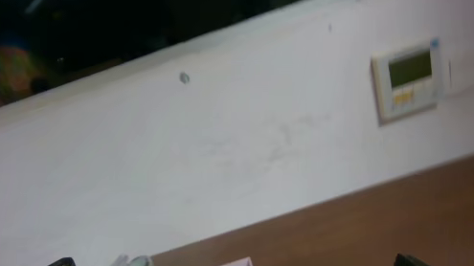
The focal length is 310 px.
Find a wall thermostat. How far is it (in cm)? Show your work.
Position in the image: (408, 75)
Endpoints: (376, 91), (441, 71)
Size in pixels = √((441 − 376)² + (91 − 71)²) = 68 px
True size ≈ 12.9 cm
Distance from the camera = focal length × true size / size in pixels = 310 × 12.9 / 68 = 58.8 cm
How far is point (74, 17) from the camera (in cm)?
55.6
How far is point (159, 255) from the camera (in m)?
0.675
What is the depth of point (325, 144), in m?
0.632
